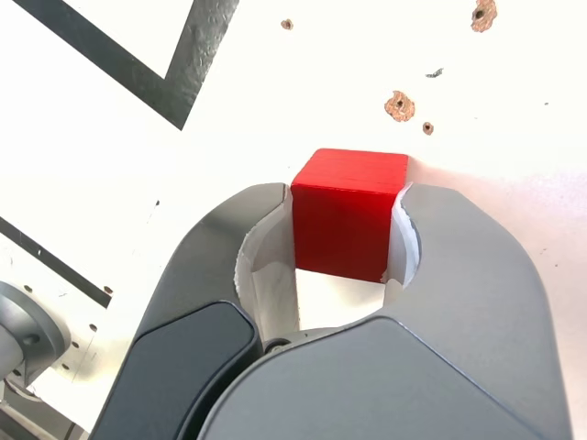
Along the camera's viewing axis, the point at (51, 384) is 16.6 inches out.
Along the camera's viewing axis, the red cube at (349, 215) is 4.6 inches out.
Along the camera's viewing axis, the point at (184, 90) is 6.8 inches out.
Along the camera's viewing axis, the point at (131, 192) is 8.6 inches out.
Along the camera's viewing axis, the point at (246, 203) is 4.1 inches out.
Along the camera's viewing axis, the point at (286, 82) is 6.1 inches out.
